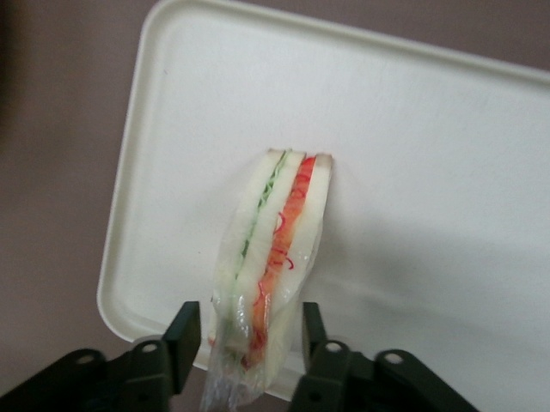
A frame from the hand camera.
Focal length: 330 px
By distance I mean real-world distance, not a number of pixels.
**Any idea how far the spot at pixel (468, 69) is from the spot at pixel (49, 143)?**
31.5 cm

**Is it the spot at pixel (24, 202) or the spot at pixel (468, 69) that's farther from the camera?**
the spot at pixel (24, 202)

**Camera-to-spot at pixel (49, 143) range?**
27.1 cm

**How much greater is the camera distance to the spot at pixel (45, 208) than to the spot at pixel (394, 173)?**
5.5 cm

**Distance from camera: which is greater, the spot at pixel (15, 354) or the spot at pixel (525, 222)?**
the spot at pixel (15, 354)

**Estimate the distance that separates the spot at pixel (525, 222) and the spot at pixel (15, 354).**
44.0 cm

